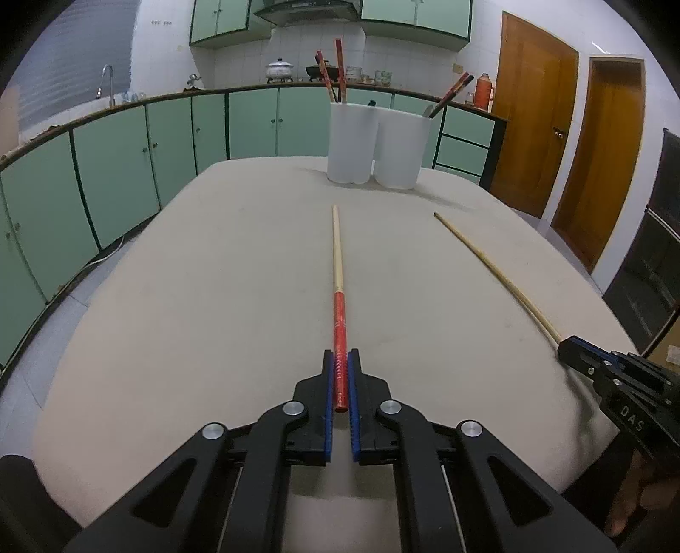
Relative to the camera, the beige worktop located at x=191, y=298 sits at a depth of seven inches.
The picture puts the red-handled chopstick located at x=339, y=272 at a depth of eight inches.
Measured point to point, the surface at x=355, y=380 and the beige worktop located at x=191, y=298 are five inches apart.
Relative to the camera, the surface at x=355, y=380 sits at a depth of four inches.
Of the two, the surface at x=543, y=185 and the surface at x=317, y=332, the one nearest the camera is the surface at x=317, y=332.
